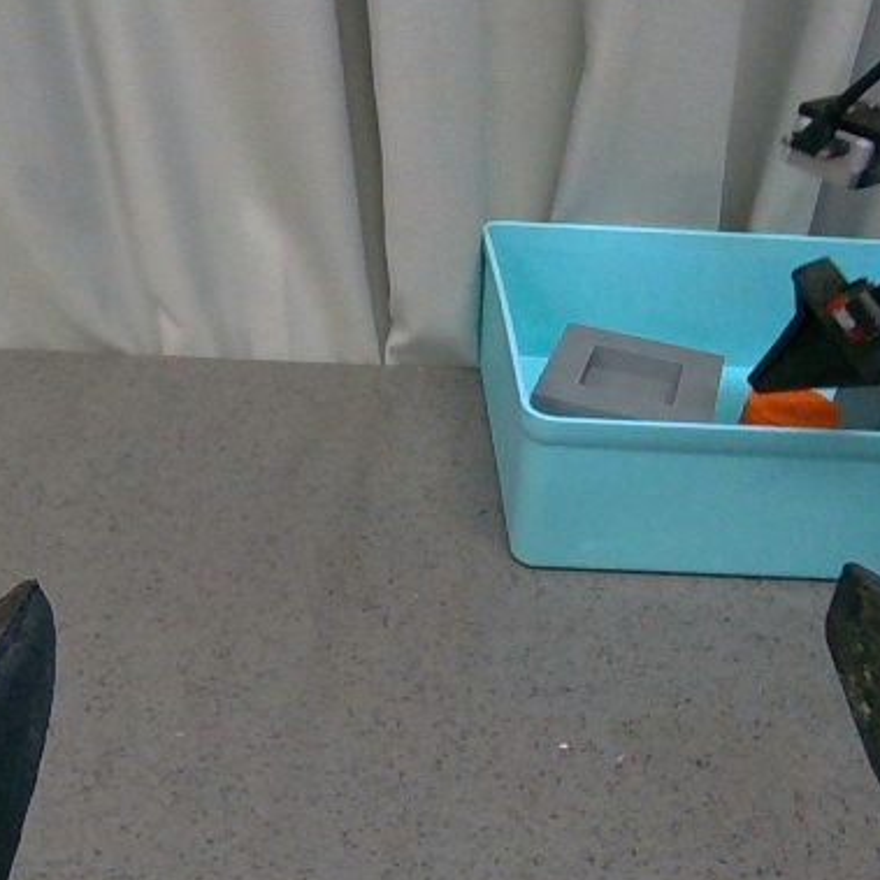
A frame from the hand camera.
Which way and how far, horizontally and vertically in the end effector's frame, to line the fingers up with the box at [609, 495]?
12.1 centimeters to the right; 18.5 centimeters down

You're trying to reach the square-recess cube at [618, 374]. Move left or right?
right

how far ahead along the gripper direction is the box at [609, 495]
29.7 centimeters

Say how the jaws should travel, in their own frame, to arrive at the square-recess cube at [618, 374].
14.5 centimeters to the right; 16.3 centimeters down; 38.5 centimeters forward

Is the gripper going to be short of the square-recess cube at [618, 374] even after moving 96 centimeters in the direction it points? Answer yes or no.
no

